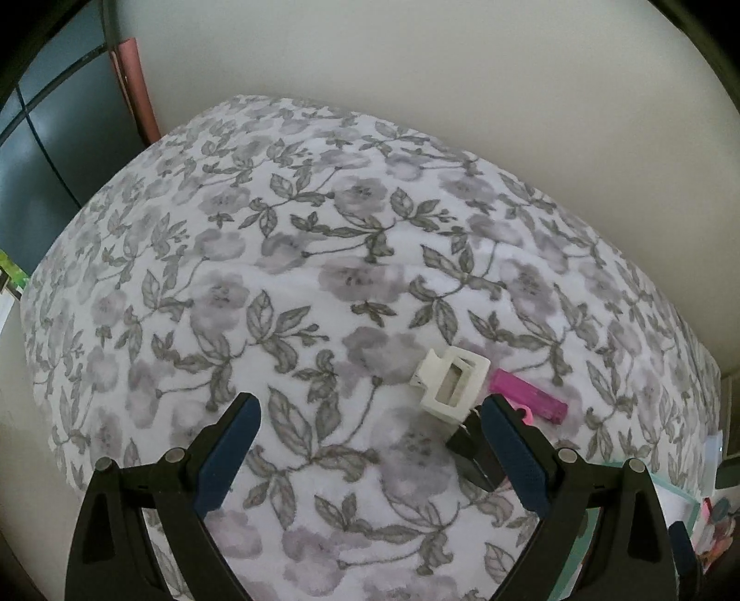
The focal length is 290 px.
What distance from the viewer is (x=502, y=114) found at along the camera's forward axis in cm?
30.7

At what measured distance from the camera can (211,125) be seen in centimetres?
40.9

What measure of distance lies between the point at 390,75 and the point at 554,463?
527 mm

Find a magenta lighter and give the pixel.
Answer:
(531, 393)

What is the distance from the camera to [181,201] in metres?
0.304

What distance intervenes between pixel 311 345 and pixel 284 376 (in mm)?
33

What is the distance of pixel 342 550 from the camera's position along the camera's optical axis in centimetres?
15.8

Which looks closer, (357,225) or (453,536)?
(453,536)

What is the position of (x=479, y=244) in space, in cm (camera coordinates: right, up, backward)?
(11.7, 7.8, -28.0)

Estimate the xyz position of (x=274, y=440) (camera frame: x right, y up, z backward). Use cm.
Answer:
(-7.1, -9.3, -19.3)

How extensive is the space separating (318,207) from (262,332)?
0.501ft

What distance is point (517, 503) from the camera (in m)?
0.173

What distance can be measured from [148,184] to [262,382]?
0.409m

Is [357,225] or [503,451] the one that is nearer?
[503,451]

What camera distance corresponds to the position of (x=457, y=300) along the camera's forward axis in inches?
9.83

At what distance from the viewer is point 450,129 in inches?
14.60

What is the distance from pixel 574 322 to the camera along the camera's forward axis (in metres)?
0.243

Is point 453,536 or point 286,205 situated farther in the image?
point 286,205
